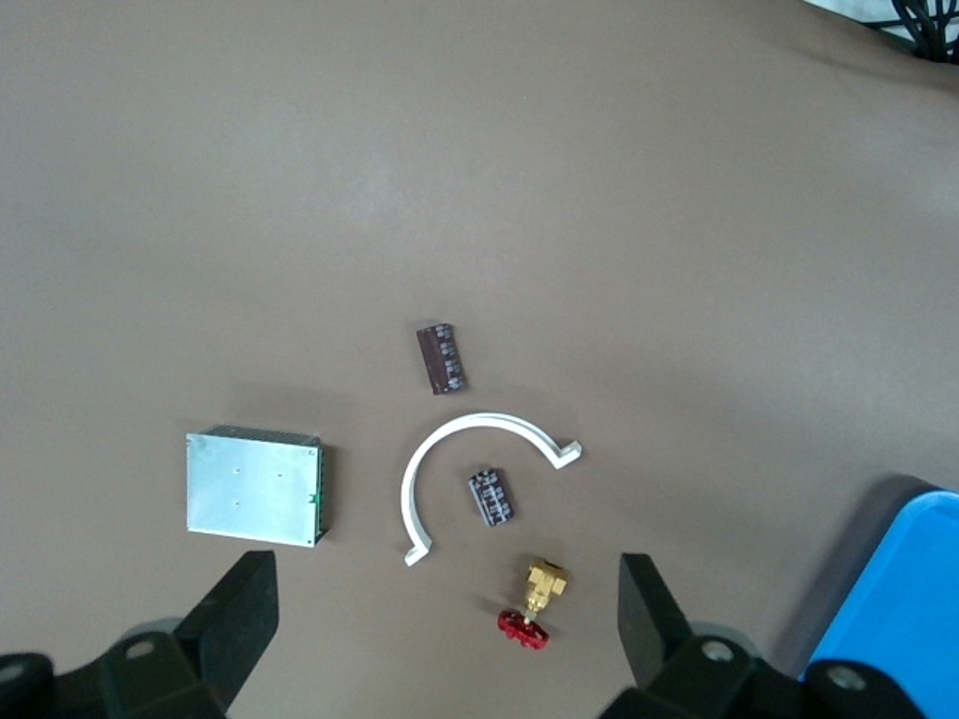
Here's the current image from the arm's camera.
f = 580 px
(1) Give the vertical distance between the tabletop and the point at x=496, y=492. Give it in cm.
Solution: roughly 2.4 centimeters
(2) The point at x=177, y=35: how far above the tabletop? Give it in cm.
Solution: roughly 0.0 centimeters
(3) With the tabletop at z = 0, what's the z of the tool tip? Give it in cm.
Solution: roughly 38.6 centimeters
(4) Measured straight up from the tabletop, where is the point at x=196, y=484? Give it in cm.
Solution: roughly 3.8 centimeters
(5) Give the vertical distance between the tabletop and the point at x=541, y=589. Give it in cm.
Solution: roughly 2.6 centimeters
